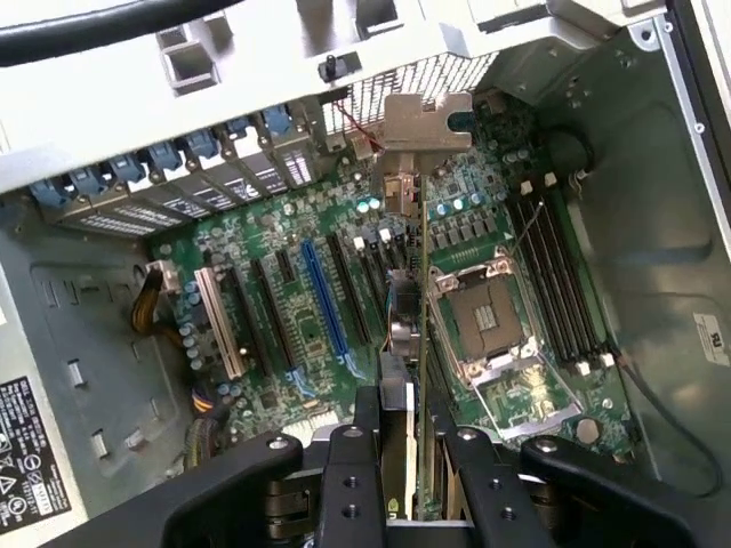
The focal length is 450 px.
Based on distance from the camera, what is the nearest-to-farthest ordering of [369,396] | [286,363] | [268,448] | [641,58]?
[268,448] → [369,396] → [641,58] → [286,363]

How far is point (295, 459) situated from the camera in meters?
0.099

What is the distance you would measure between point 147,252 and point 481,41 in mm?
280

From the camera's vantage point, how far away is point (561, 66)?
249mm

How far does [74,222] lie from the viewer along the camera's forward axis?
0.827 feet

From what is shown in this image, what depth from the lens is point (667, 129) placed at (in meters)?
0.226

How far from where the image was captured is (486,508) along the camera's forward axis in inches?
3.00

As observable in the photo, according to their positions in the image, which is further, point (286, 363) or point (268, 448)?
point (286, 363)

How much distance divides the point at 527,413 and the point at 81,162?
1.120 ft

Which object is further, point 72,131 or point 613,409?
point 613,409

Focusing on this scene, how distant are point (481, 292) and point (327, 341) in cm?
12.8

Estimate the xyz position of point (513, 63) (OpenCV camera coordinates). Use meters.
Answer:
(0.090, -0.131, 0.270)

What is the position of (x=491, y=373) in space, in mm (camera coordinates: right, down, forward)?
(97, 73, 345)

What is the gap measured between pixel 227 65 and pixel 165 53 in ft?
0.173

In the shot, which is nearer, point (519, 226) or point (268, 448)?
point (268, 448)

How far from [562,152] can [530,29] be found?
0.140 m

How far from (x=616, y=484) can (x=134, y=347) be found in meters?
0.289

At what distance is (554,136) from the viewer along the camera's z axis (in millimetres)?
344

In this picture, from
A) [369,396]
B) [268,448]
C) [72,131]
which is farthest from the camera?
[72,131]

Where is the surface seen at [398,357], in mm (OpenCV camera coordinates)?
(11, 27, 153)

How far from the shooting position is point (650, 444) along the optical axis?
34.8 cm

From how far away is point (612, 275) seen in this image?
0.333 m

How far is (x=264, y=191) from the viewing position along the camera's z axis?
1.086ft
